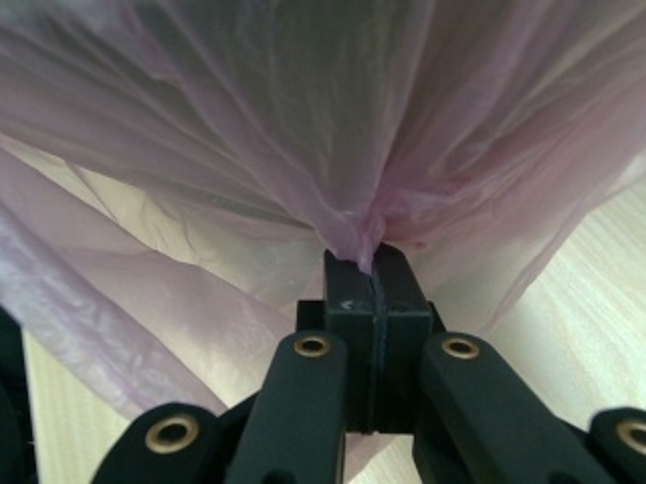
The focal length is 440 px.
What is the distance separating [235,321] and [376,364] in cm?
15.9

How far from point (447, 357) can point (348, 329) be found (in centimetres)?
1.8

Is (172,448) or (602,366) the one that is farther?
(602,366)

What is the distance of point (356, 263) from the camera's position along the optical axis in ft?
0.332

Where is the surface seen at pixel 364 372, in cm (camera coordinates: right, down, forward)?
(0.8, 2.4, 8.1)

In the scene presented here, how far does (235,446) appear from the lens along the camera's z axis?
0.200 ft

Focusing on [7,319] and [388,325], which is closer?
[388,325]

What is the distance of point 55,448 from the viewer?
0.701 ft

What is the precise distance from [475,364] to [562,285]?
0.172m

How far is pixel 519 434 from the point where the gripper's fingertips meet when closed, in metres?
0.064

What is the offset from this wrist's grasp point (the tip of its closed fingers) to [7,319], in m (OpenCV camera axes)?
(-0.273, 0.059, 0.251)

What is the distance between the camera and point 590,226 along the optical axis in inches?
8.81

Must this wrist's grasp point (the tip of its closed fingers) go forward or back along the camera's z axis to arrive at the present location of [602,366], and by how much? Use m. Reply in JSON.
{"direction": "forward", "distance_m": 0.080}

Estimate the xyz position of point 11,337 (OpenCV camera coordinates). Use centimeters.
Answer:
(-25.7, 7.9, 35.5)

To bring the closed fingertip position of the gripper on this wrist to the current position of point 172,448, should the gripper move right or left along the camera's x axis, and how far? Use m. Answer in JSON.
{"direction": "left", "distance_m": 0.026}

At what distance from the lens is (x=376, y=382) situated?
0.081 metres

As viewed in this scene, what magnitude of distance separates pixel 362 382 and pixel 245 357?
0.500ft

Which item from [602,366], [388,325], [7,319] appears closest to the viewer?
[388,325]

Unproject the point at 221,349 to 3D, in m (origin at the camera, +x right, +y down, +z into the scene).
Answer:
(-0.052, 0.056, 0.225)

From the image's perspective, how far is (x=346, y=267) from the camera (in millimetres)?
98

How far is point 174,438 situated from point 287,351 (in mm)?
20

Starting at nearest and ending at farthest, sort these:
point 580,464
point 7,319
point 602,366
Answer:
point 580,464, point 602,366, point 7,319

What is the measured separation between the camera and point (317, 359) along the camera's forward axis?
68 millimetres

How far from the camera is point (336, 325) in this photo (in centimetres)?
7.9

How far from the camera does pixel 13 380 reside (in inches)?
13.36

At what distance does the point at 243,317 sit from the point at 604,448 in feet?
0.629

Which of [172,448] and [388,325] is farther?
[388,325]
